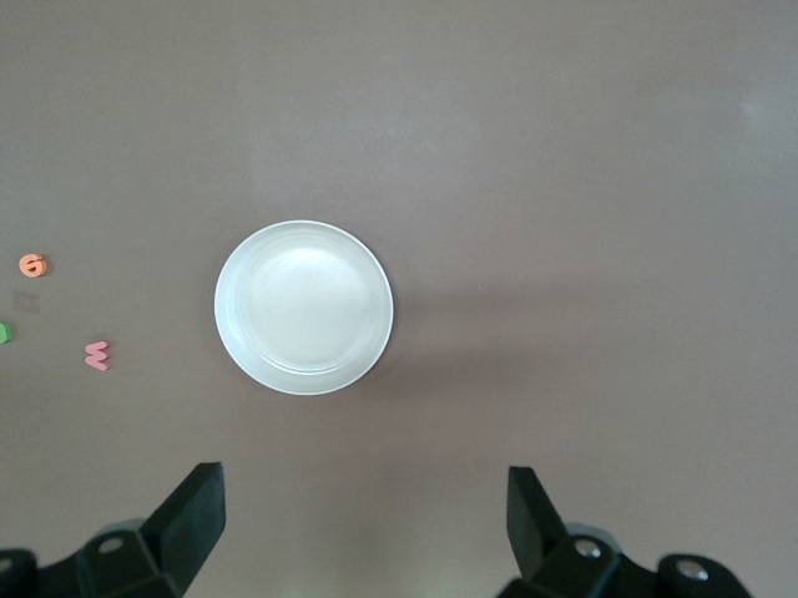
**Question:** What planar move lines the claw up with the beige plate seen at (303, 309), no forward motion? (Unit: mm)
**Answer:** 99 mm left, 4 mm up

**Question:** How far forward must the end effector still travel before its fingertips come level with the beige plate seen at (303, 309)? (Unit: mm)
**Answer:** 395 mm

